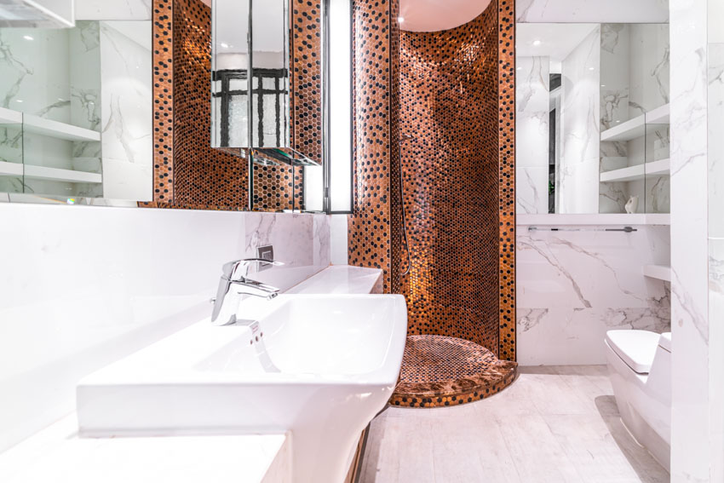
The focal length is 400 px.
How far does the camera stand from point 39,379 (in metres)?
0.57

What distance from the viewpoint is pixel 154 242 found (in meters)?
0.84

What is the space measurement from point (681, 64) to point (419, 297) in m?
2.68

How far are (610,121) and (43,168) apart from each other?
3338 mm

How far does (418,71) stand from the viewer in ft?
11.5

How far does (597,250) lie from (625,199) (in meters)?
0.42

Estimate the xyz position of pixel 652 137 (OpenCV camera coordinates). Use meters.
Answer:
(2.05, -0.74, 2.81)

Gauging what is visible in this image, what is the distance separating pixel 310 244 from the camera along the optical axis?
2.21 m

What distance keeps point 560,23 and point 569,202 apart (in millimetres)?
1300

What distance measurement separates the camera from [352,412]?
56 centimetres

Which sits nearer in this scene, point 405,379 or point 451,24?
point 405,379

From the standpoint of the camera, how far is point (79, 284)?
644 mm

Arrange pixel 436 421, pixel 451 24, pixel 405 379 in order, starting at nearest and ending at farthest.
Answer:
pixel 436 421 < pixel 405 379 < pixel 451 24

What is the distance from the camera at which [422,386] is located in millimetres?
2445

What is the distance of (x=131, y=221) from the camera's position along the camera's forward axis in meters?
0.76

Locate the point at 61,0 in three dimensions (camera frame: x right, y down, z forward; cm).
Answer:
(-33, -26, 43)

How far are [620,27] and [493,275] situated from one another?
2.03m

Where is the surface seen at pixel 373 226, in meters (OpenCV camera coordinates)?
(0.07, -0.09, 2.37)

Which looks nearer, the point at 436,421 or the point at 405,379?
the point at 436,421

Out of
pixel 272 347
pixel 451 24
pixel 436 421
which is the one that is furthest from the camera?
pixel 451 24

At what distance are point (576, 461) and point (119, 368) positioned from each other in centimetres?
196

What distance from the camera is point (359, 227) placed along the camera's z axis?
7.86ft
